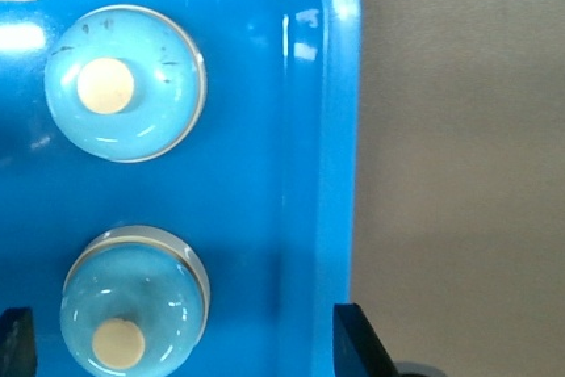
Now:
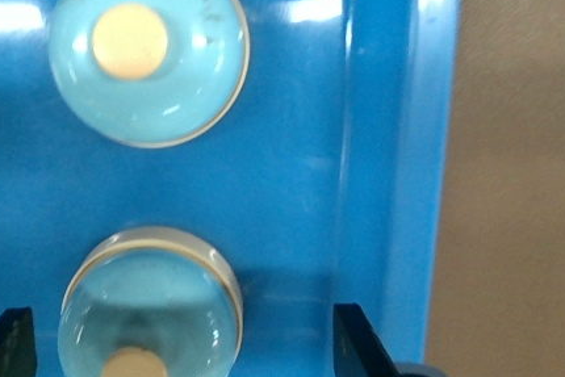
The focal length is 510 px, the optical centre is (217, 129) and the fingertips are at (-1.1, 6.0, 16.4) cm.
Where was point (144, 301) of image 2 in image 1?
[126, 285]
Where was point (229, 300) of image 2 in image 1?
[195, 281]
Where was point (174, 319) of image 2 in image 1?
[149, 298]
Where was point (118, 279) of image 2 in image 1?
[106, 268]
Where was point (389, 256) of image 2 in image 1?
[318, 236]
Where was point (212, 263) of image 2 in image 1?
[180, 252]
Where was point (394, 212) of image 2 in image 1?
[320, 202]
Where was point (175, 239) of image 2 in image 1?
[150, 235]
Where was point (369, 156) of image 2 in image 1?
[301, 160]
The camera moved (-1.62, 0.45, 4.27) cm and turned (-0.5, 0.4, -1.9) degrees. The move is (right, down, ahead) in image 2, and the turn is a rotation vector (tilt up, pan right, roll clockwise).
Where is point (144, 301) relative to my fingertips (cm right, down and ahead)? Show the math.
Match in image 1: (126, 285)
Lens distortion: small
Corrected for the turn = (126, 285) rotated by (0.5, -0.4, 1.9) degrees = (118, 277)
Disparity in x = 118 - 144 = -26 px
Pixels from centre = 118 - 217 = -99 px
Depth = (focal length · move right - pixels from centre · move ahead) / disparity = (510 · (-1.62) - (-99) · 4.27) / (-26) = (-826.2 - (-422.73)) / (-26) = -403.47 / (-26) = 15.5 cm
Right of the camera = (x - centre x) · depth / focal length = (144 - 217) · 15.5 / 510 = -2.2 cm
Down from the camera = (y - centre y) · depth / focal length = (301 - 129) · 15.5 / 510 = 5.2 cm
From the fingertips = (right, down, depth) - fingertips = (-2.2, 5.2, 15.5) - (-1.1, 6.0, 16.4) = (-1.1, -0.8, -0.9) cm
Between the fingers? yes
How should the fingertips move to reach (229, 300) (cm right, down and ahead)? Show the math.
Match in image 1: (195, 281)
Lens distortion: small
Corrected for the turn = (195, 281) rotated by (0.5, -0.4, 1.9) degrees = (187, 275)
Disparity in x = 187 - 229 = -42 px
Pixels from centre = 187 - 217 = -30 px
Depth = (focal length · move right - pixels from centre · move ahead) / disparity = (510 · (-1.62) - (-30) · 4.27) / (-42) = (-826.2 - (-128.1)) / (-42) = -698.1 / (-42) = 16.6 cm
Right of the camera = (x - centre x) · depth / focal length = (229 - 217) · 16.6 / 510 = 0.4 cm
Down from the camera = (y - centre y) · depth / focal length = (300 - 129) · 16.6 / 510 = 5.6 cm
From the fingertips = (right, down, depth) - fingertips = (0.4, 5.6, 16.6) - (-1.1, 6.0, 16.4) = (1.5, -0.4, 0.2) cm
Between the fingers? yes
